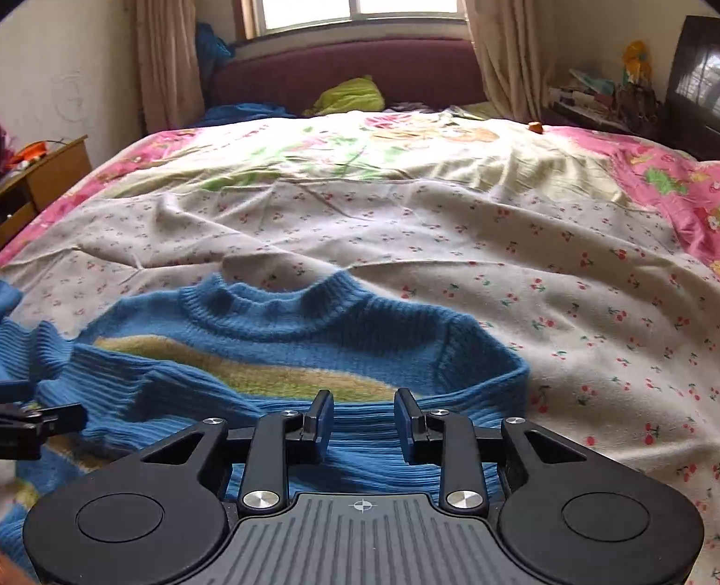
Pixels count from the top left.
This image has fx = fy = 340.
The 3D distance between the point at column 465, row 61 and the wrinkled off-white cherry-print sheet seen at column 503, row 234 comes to 171 centimeters.
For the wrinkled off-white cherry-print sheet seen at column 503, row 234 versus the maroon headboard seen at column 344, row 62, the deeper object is the maroon headboard.
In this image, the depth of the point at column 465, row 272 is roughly 28 centimeters.
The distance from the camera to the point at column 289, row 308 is 25 centimeters.
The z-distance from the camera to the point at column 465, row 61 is 150 centimeters.
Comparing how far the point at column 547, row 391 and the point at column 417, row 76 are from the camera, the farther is the point at column 417, row 76.
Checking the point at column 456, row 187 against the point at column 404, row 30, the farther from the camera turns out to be the point at column 404, row 30.
